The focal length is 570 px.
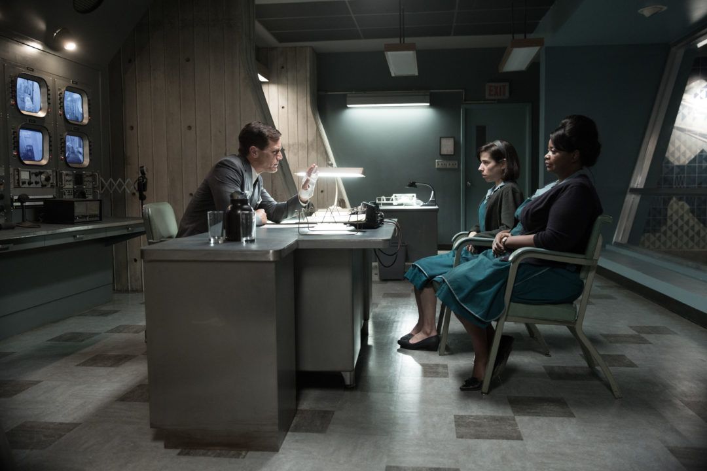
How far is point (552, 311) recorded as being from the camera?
2.78 metres

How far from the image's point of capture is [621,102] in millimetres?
7000

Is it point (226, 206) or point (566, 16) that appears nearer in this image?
point (226, 206)

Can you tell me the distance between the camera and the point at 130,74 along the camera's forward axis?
18.0 ft

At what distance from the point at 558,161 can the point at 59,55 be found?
413 cm

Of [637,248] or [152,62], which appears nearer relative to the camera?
[152,62]

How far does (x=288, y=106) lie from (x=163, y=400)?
711 centimetres

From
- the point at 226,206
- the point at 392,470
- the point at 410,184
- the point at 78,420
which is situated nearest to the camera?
the point at 392,470

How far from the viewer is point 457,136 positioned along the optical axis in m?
8.97

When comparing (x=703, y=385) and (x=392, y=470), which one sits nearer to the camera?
(x=392, y=470)

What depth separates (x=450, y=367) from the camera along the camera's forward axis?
10.7ft

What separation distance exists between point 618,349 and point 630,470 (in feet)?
5.54

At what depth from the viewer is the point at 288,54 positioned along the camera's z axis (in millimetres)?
8797

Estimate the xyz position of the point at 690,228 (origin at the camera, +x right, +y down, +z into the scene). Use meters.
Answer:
(3.68, -0.07, 6.16)

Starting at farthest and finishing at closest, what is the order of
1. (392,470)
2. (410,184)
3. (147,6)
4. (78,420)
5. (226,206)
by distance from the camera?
(410,184) → (147,6) → (226,206) → (78,420) → (392,470)

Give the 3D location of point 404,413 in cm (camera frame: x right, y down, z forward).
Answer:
(24, 82, 261)

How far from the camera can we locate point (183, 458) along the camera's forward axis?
7.22 ft

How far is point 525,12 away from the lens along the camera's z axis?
625 cm

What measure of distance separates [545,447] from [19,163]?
4158mm

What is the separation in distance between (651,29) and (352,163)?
4.59 m

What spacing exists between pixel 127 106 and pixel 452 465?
4763 mm

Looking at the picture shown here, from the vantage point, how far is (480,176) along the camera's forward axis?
29.7 ft

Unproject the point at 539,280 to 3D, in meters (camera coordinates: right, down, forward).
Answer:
(0.91, 0.22, 2.75)
